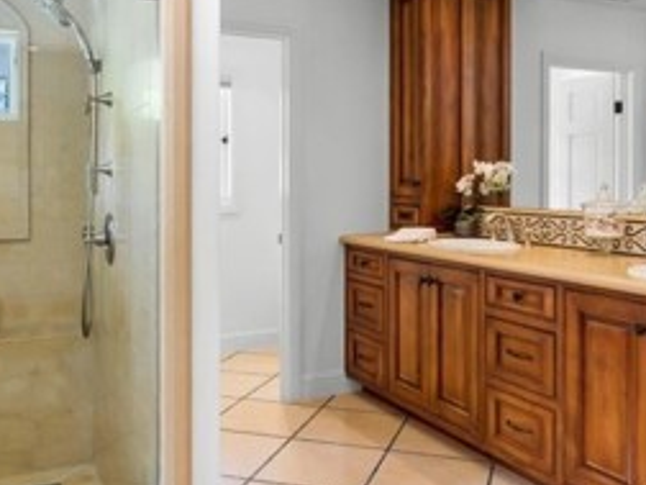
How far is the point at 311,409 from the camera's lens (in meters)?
3.89

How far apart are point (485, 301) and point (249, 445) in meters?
1.31

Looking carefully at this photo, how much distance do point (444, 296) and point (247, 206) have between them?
7.09ft

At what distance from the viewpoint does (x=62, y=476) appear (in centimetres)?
288

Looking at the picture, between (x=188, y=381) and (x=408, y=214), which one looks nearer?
(x=188, y=381)

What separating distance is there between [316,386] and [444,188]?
53.5 inches

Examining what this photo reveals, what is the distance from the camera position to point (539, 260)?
9.35 ft

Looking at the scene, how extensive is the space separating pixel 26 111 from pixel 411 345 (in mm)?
2097

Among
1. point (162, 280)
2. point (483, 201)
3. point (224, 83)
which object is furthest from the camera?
point (224, 83)

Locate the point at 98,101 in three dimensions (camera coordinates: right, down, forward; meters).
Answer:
(-0.90, -0.58, 2.77)

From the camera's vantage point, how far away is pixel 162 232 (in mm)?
1989

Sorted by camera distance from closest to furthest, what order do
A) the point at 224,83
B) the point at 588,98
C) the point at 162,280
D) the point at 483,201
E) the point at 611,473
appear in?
the point at 162,280 → the point at 611,473 → the point at 588,98 → the point at 483,201 → the point at 224,83

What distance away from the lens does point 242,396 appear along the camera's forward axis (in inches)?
162

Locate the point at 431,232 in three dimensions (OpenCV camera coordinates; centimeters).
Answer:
(59, -7, 370)

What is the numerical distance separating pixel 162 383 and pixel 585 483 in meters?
1.55

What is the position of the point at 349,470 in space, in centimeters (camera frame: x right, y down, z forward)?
(12, 97, 308)

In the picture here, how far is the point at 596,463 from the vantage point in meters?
2.49

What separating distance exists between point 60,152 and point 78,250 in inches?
16.7

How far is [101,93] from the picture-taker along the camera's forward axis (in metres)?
2.74

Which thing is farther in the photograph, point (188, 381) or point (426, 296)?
point (426, 296)

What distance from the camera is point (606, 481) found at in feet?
8.06

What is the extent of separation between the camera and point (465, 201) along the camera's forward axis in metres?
3.79

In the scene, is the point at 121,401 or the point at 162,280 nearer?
the point at 162,280
